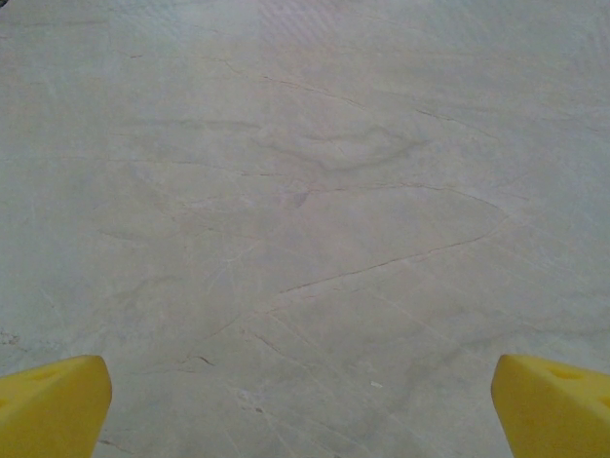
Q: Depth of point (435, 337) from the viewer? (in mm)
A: 152 millimeters
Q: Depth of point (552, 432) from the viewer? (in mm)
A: 74 millimeters
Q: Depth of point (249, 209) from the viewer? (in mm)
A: 188 millimeters
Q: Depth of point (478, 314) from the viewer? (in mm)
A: 158 millimeters
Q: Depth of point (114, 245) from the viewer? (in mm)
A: 174 millimeters
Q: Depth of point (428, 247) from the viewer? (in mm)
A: 178 millimeters
